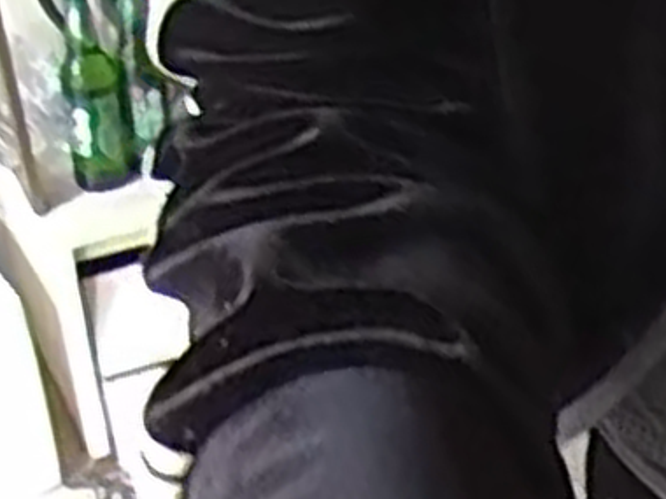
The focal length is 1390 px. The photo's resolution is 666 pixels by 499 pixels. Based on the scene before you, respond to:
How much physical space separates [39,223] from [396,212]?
1305 millimetres

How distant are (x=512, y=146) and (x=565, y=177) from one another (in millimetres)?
13

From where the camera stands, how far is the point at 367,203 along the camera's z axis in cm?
28.2

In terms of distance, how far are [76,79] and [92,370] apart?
0.365 m

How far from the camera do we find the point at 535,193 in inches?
12.05

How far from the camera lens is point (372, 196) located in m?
0.286

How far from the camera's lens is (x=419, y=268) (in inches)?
11.13

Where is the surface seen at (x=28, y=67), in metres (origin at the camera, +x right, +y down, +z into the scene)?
(-0.332, -0.200, 1.502)

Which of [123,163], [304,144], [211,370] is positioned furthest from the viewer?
[123,163]

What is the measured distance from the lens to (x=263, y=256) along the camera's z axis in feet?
0.891

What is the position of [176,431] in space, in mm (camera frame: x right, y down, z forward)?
(-30, 35, 262)

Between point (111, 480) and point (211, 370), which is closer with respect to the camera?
point (211, 370)

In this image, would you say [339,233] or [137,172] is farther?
[137,172]

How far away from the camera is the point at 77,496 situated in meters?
1.632

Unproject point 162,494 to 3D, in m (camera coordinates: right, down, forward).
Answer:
(-0.034, 0.049, 0.273)

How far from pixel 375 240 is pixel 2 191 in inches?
55.85

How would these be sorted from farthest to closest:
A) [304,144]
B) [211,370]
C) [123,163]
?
[123,163] → [304,144] → [211,370]

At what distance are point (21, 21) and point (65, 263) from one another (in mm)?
272

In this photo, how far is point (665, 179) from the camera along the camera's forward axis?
285mm

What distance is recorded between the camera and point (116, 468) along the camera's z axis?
5.535 ft

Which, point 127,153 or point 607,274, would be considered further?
point 127,153

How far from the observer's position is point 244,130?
0.303 m

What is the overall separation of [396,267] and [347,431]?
0.051 metres
